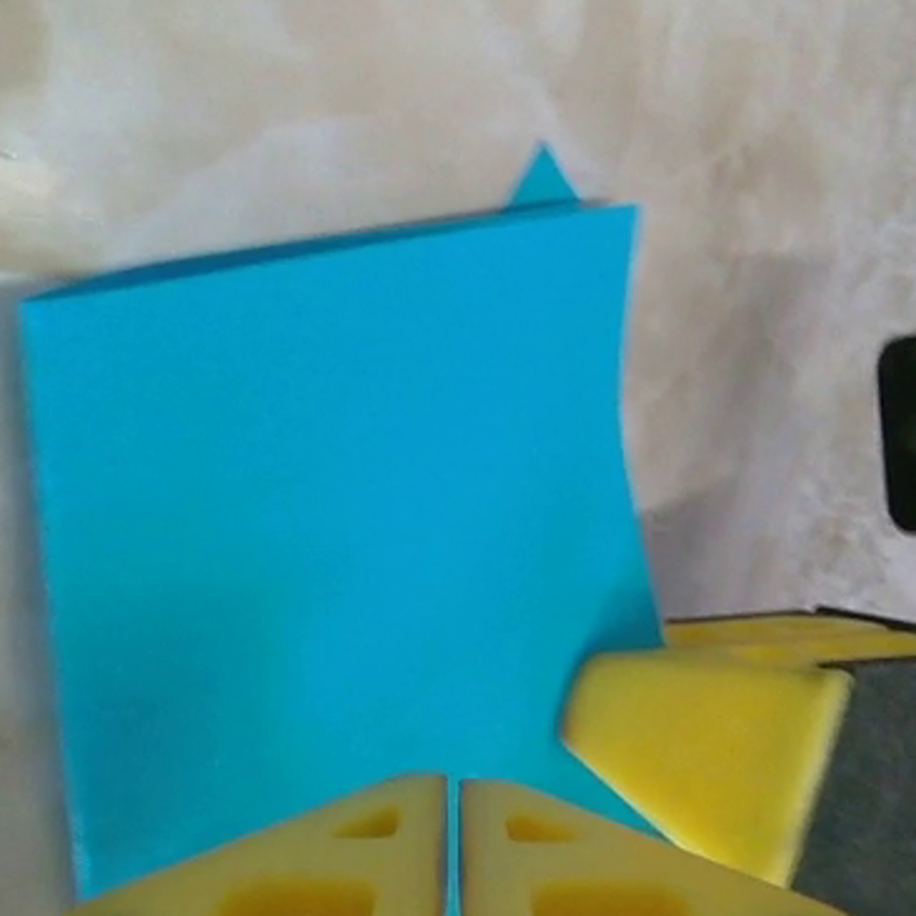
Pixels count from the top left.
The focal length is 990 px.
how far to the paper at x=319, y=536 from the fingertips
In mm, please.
33 mm
